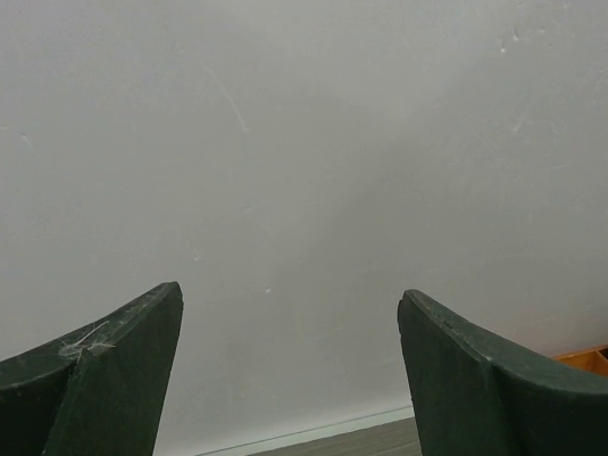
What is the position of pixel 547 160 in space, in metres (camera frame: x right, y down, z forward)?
(0.267, -0.073, 0.492)

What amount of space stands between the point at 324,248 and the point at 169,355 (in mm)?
355

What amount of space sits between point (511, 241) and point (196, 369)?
1.333 feet

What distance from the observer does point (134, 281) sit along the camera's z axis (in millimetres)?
456

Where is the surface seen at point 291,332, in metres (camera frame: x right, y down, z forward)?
(-0.015, 0.125, 0.527)

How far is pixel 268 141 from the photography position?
422 millimetres

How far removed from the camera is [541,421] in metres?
0.064

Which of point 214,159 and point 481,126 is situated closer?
point 214,159

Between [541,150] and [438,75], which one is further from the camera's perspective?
[541,150]

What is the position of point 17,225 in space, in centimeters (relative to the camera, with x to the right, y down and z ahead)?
(-26.7, -0.2, 40.7)

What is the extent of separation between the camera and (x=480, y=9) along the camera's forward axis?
1.336 feet

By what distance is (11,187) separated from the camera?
39.1 cm

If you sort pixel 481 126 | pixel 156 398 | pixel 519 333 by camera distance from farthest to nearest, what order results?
pixel 519 333, pixel 481 126, pixel 156 398

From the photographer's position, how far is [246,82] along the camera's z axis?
0.394 metres

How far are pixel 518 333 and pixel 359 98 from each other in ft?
1.327

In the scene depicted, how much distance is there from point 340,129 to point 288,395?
0.346 m

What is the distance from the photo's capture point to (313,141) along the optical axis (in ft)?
1.412

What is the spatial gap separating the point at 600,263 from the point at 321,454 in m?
0.438

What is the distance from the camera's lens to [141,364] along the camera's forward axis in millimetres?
110

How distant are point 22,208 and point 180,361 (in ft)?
0.772

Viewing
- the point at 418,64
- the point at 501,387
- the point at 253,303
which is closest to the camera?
the point at 501,387

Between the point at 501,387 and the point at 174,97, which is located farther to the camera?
the point at 174,97

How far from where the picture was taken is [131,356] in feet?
0.338
